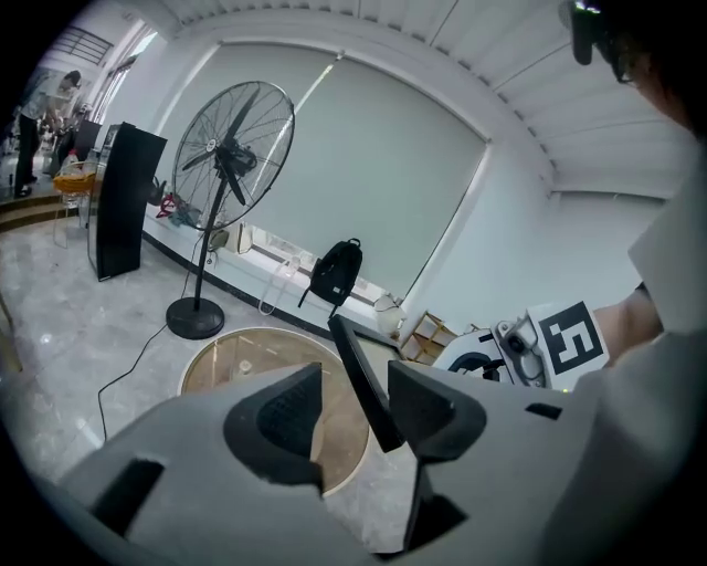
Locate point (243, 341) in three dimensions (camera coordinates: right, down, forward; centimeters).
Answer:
(-41.7, 23.5, 55.1)

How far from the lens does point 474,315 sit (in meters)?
1.514

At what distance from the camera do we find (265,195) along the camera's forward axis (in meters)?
1.262

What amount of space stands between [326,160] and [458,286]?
162.8cm

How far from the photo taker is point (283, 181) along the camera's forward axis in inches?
48.80

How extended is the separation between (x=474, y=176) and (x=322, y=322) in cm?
206.5

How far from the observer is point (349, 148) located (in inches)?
46.81

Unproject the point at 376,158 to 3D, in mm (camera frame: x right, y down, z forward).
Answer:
(200, -1031, 1226)

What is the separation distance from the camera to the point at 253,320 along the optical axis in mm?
1229

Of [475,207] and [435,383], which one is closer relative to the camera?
[435,383]

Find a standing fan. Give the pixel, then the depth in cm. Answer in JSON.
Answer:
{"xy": [234, 145], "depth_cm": 55.3}

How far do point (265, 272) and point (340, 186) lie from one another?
3.098 feet

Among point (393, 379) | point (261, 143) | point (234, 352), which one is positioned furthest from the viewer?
point (261, 143)

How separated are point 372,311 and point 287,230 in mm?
1071

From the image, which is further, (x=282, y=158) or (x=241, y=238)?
(x=241, y=238)

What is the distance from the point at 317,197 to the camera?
129.8 centimetres

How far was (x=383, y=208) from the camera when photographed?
1.359 meters

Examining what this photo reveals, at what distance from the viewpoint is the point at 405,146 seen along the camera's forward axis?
120.0cm
